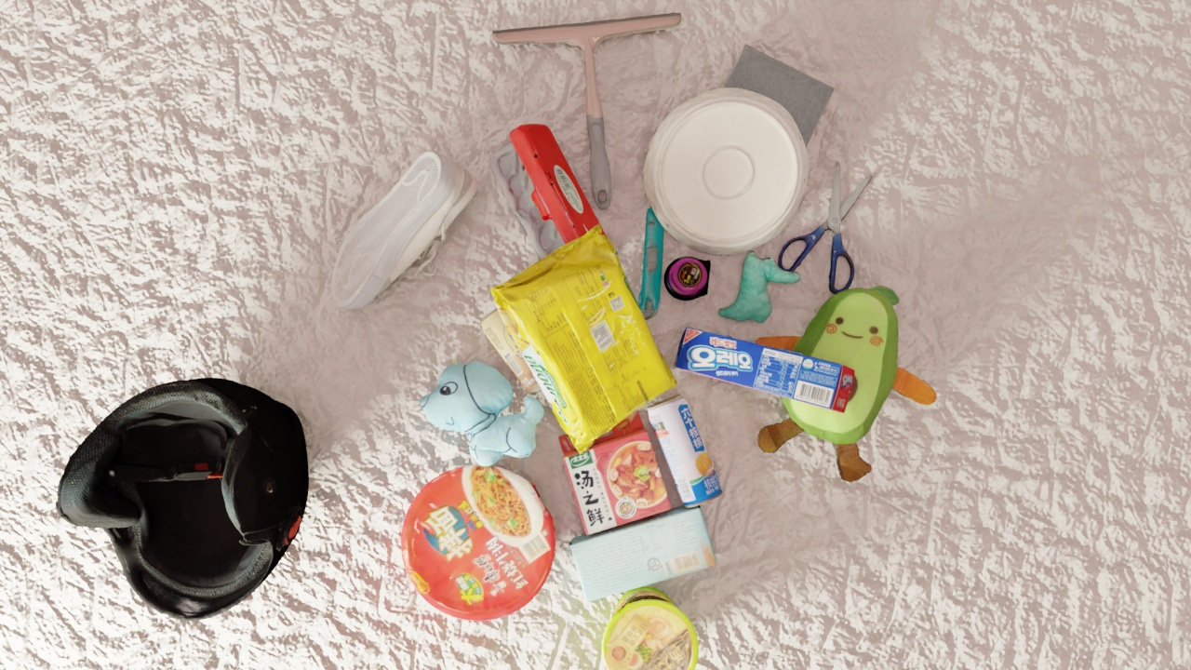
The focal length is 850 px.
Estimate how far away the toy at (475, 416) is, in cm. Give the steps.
Endpoints: (438, 377), (533, 452)
True size ~ 15.1 cm
Size in pixels = sqrt((533 - 438)**2 + (452 - 377)**2) = 121 px
Depth = focal length * true size / size in pixels = 850 * 15.1 / 121 = 106.1 cm
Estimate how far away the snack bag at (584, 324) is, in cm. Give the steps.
Endpoints: (545, 257), (628, 416)
True size ~ 21.5 cm
Size in pixels = sqrt((628 - 545)**2 + (416 - 257)**2) = 179 px
Depth = focal length * true size / size in pixels = 850 * 21.5 / 179 = 102.1 cm
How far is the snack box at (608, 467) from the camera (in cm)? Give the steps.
Endpoints: (565, 434), (595, 533)
True size ~ 13.1 cm
Size in pixels = sqrt((595 - 565)**2 + (533 - 434)**2) = 103 px
Depth = focal length * true size / size in pixels = 850 * 13.1 / 103 = 108.1 cm
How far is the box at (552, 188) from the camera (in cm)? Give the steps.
Endpoints: (511, 131), (571, 241)
True size ~ 16.0 cm
Size in pixels = sqrt((571 - 511)**2 + (241 - 131)**2) = 125 px
Depth = focal length * true size / size in pixels = 850 * 16.0 / 125 = 108.8 cm
